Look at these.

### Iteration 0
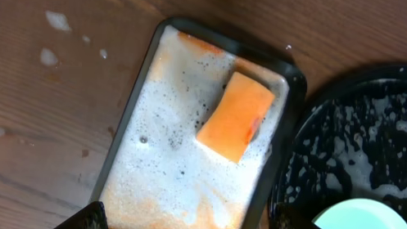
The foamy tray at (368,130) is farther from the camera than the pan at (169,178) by 51 millimeters.

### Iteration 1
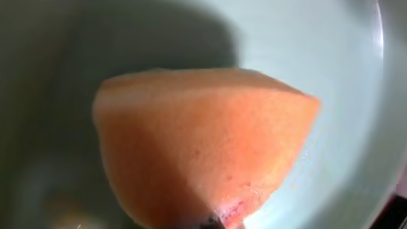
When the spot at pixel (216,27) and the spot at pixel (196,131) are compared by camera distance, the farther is the spot at pixel (216,27).
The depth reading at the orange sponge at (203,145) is 72 millimeters.
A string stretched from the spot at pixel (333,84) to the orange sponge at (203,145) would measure 90 millimeters.
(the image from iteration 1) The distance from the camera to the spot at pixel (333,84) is 132 millimeters.
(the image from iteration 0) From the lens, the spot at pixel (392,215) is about 350 millimeters away.
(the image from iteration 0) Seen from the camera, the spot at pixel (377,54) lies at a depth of 376 millimeters.
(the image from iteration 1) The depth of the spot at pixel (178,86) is 69 millimeters.
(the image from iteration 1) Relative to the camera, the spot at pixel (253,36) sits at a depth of 104 millimeters.
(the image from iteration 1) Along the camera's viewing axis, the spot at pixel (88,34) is 75 millimeters out.
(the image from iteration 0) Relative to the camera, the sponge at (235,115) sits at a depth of 307 millimeters.
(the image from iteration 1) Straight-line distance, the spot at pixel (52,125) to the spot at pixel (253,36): 77 millimeters.
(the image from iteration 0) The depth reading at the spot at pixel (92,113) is 311 millimeters.
